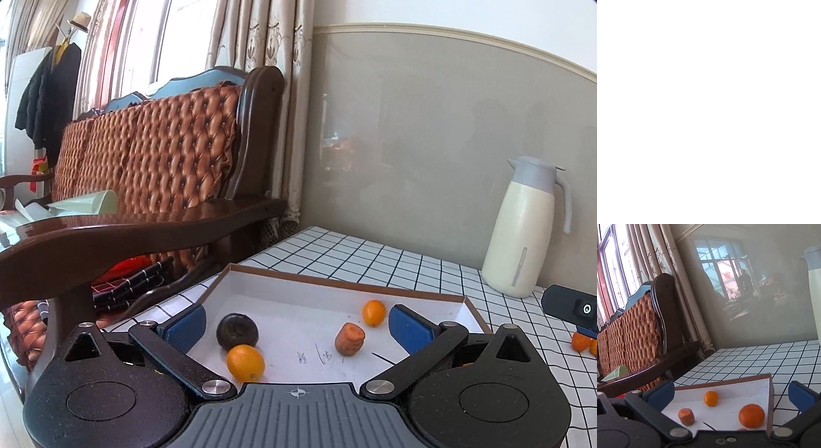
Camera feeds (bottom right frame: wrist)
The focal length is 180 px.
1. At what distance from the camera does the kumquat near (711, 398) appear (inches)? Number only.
13.8
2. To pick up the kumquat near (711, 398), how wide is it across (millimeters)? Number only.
31
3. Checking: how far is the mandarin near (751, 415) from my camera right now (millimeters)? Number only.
252
